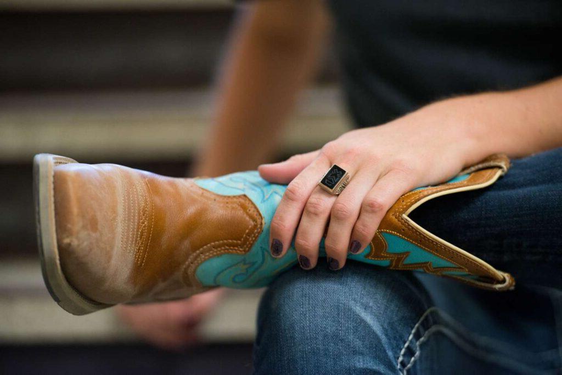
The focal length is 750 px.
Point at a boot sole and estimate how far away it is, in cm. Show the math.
Location: (50, 238)
Edges: (37, 155), (71, 313)
Size in pixels = √((71 - 37)² + (313 - 155)²) = 162 px
True size ≈ 9.8 cm
Distance from the camera = focal length × true size / size in pixels = 750 × 9.8 / 162 = 45.4 cm
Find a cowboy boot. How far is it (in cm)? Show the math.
Location: (206, 234)
Edges: (37, 228), (512, 278)
Size in pixels = √((512 - 37)² + (278 - 228)²) = 478 px
True size ≈ 32.6 cm
Distance from the camera = focal length × true size / size in pixels = 750 × 32.6 / 478 = 51.2 cm
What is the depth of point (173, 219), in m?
0.515
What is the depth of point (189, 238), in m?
0.524
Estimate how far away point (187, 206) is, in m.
0.522
